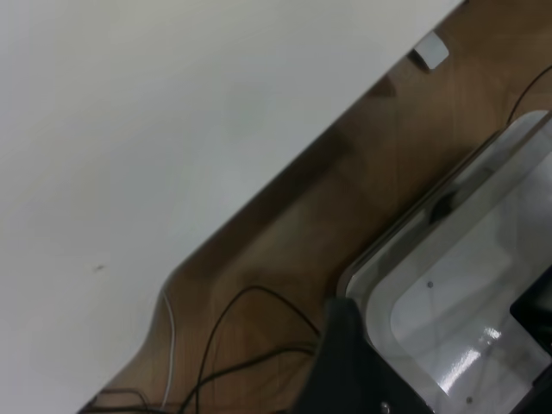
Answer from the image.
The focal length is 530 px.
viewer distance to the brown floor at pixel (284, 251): 46.5 centimetres
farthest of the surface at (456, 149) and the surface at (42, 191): the surface at (456, 149)
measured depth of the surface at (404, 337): 45.4 centimetres
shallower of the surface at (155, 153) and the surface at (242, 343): the surface at (155, 153)
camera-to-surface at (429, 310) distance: 45.9 centimetres
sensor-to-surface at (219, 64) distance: 28.2 centimetres
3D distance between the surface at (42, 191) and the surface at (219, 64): 11.0 centimetres
